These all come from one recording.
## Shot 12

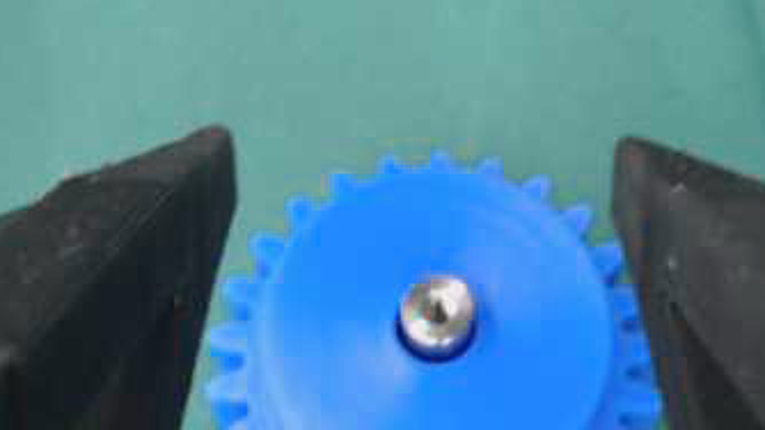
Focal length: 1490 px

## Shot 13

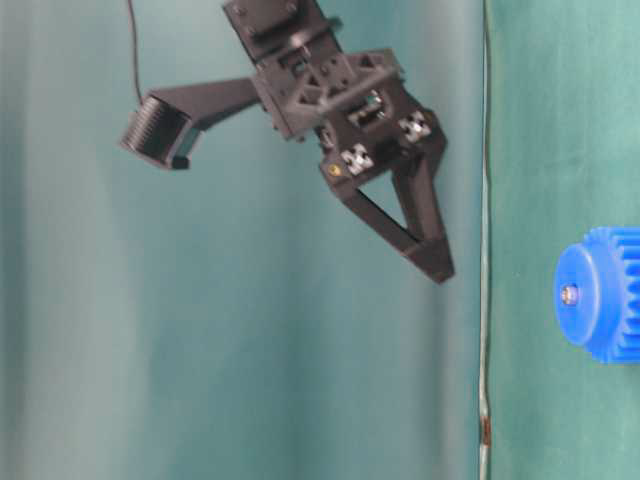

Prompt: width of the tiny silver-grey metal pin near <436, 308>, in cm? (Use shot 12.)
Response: 1.2 centimetres

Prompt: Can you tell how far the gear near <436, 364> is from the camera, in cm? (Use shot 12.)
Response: 24.6 centimetres

